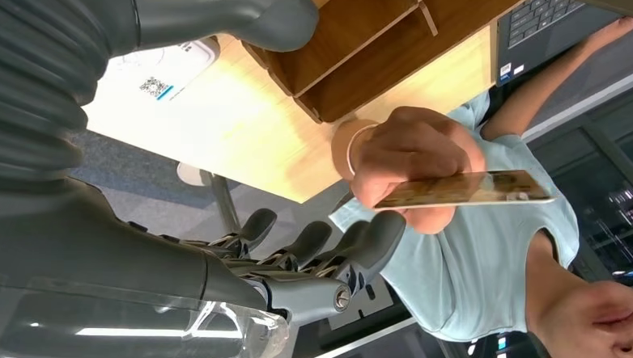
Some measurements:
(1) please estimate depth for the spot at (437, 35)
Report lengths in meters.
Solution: 0.238 meters
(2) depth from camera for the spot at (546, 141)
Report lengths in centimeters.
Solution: 336.6 centimeters
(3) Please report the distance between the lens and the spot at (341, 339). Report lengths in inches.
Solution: 37.7 inches
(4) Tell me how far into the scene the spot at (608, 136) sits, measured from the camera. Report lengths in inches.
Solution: 128.4 inches
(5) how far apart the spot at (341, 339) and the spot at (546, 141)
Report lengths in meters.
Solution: 3.338 meters
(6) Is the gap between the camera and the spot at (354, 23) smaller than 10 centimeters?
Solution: no
